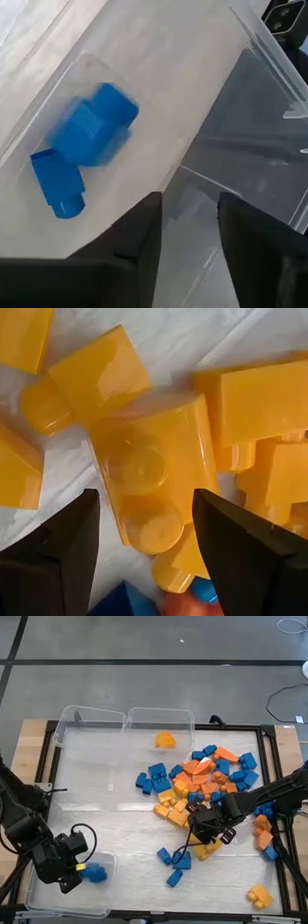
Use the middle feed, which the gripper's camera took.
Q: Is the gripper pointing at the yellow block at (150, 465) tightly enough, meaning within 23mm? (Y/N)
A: Y.
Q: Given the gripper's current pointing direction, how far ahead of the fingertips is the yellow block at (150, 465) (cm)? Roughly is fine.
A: 1
